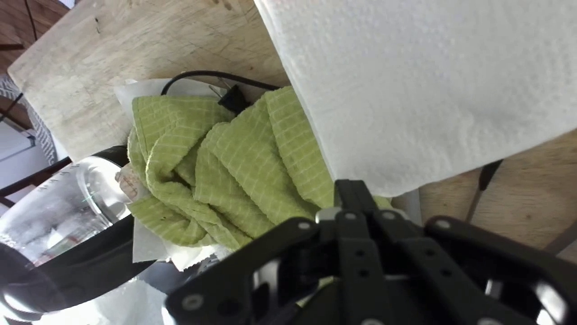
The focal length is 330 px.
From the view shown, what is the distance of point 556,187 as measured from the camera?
0.267 metres

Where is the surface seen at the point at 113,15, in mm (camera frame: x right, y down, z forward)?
(-203, -172, 380)

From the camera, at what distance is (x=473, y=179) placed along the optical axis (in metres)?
0.291

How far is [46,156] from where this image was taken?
316.1cm

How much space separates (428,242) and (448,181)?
22.4 cm

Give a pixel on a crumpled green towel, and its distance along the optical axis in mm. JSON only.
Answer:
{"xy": [243, 167], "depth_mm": 314}

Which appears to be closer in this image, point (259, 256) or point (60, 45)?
point (259, 256)

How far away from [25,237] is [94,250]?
133 mm

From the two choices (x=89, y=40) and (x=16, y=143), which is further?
(x=16, y=143)

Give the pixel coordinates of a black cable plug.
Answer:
(234,98)

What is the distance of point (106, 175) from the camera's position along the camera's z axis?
45.6cm

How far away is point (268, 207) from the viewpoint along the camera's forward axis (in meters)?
0.319

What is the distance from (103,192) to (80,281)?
198 mm

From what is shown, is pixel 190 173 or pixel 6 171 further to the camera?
pixel 6 171

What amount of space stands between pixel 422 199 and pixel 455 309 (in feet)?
0.868

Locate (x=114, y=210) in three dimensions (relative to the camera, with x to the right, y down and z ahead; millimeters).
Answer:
(-270, 70, 506)

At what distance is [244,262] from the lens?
3.96 inches

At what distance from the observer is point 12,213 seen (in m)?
0.379

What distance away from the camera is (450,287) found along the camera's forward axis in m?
0.082
